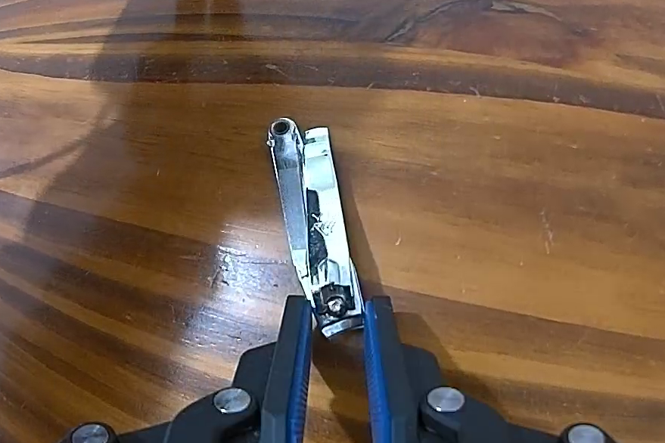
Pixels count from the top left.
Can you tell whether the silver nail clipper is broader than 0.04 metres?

no

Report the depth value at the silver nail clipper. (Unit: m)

about 0.145 metres

